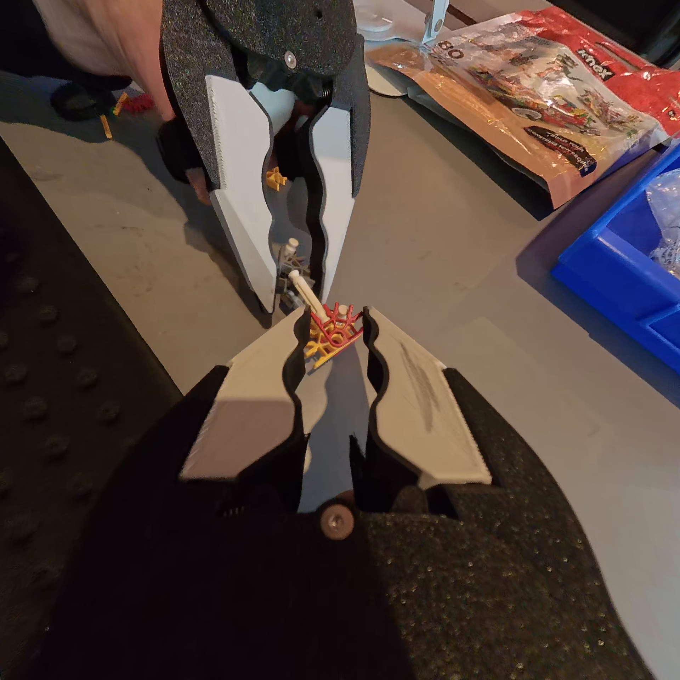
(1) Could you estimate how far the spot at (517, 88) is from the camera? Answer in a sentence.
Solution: The z-distance from the camera to the spot at (517, 88) is 308 mm.
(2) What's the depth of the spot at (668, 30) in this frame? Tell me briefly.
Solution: The depth of the spot at (668, 30) is 796 mm.
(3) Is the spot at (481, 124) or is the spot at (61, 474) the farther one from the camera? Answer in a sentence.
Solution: Ranking the spot at (481, 124) and the spot at (61, 474) by depth, the farther comes out as the spot at (481, 124).
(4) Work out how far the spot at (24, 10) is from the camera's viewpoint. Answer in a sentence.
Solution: Along the camera's viewing axis, the spot at (24, 10) is 160 mm out.
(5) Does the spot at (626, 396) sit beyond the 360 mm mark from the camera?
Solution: no
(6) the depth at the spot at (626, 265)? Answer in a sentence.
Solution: The z-distance from the camera to the spot at (626, 265) is 168 mm.
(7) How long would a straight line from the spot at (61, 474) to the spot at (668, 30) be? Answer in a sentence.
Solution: Going straight from the spot at (61, 474) to the spot at (668, 30) covers 1543 mm.
